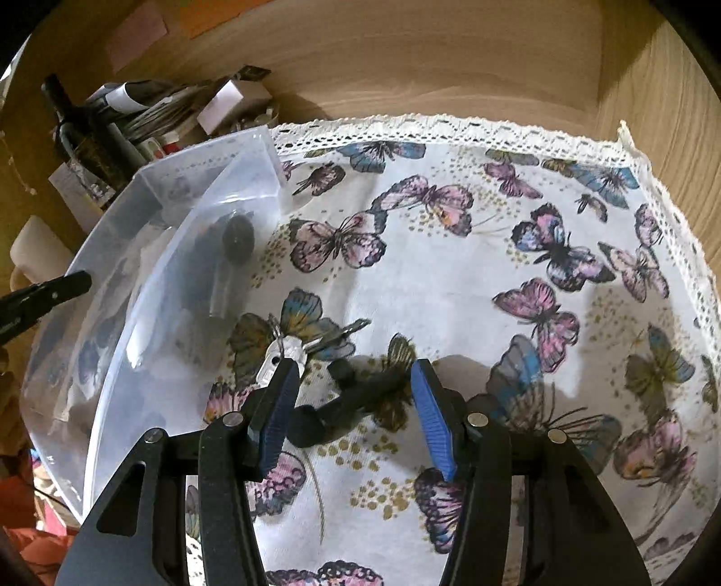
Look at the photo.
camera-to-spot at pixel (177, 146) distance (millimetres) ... 258
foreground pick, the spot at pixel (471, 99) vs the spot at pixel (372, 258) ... spot at pixel (372, 258)
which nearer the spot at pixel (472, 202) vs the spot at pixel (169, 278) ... spot at pixel (169, 278)
